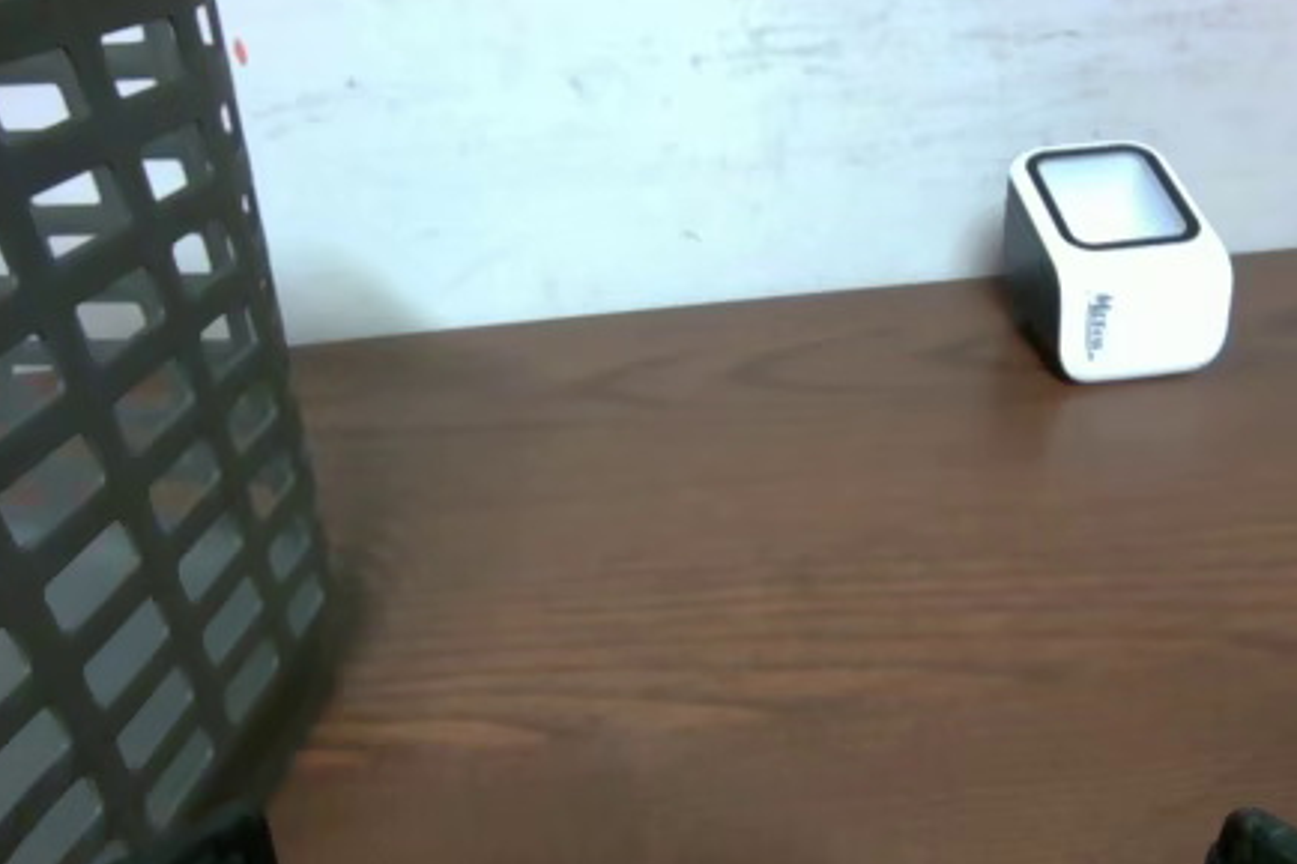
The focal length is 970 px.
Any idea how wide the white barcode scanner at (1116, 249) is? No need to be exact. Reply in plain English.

Around 0.11 m, I'd say.

